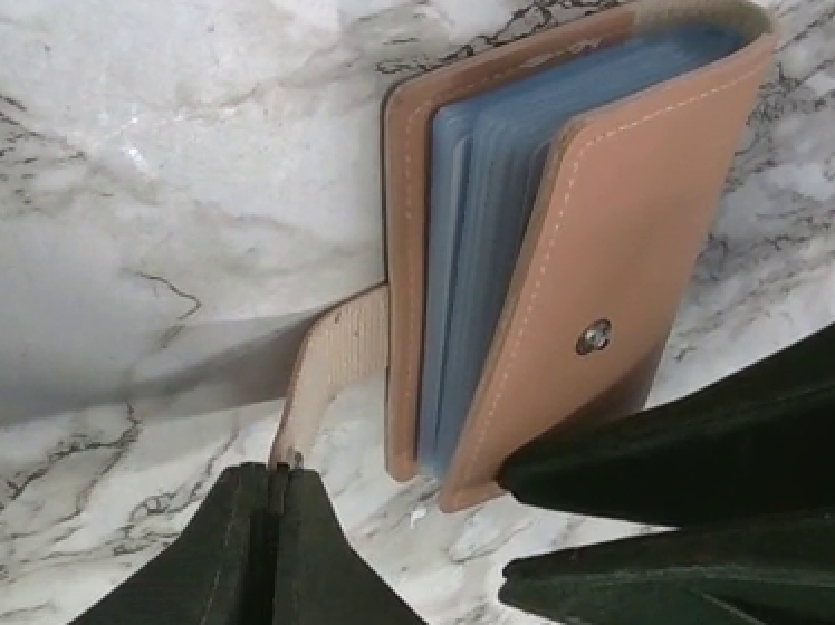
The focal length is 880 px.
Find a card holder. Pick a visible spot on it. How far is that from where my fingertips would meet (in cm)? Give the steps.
Where the fingertips would meet: pixel (273, 488), depth ~ 14.9 cm
Card holder: pixel (557, 164), depth ~ 13.2 cm
Forward = object depth - fingertip depth = 13.2 - 14.9 = -1.7 cm
Right of the fingertips ~ 4.4 cm
Down from the fingertips ~ -5.1 cm
Distance = sqrt(forward**2 + right**2 + down**2) = sqrt((-1.7)**2 + 4.4**2 + (-5.1)**2) = 6.9 cm
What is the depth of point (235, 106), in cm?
13.7
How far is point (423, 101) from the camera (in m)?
0.151
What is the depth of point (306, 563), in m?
0.099
